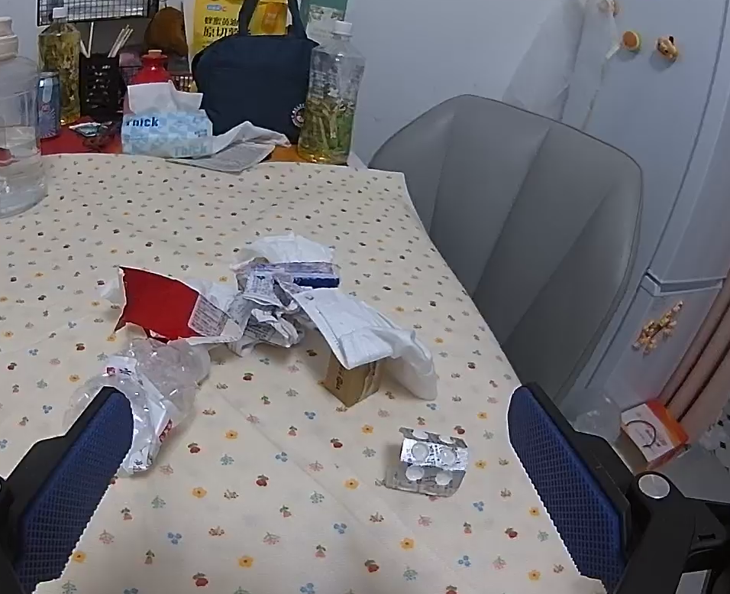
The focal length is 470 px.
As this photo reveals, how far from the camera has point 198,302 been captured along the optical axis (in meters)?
0.31

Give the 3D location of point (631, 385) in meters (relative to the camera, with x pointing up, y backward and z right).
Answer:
(-0.277, -1.232, 0.801)

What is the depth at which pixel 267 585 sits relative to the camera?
201 millimetres

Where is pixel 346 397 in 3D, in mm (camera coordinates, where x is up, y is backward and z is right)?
(-68, -315, -12)

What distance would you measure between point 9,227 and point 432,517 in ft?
1.62

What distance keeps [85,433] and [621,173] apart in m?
0.70

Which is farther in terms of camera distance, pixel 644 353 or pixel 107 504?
pixel 644 353

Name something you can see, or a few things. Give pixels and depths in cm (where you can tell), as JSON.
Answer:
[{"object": "red wrapper", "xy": [161, 307], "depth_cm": 31.0}, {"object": "crushed clear plastic bottle", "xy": [150, 394]}, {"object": "small brown box", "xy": [353, 380], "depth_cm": 30.6}, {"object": "white tissue", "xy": [380, 342], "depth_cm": 29.3}, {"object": "dark bag", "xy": [254, 73], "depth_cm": 69.3}, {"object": "tissue box", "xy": [165, 131], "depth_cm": 60.1}]

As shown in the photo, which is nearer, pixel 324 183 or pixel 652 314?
pixel 324 183

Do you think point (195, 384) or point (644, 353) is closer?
point (195, 384)

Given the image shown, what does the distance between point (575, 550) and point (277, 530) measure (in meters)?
0.19

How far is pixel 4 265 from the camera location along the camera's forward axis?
349mm

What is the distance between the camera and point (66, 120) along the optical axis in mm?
716

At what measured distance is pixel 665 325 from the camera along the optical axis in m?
1.10

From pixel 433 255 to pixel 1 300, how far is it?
0.45 meters

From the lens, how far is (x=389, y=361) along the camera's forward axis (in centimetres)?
32.3

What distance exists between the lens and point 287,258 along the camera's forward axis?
43.1cm

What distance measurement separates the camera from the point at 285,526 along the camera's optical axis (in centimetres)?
23.3
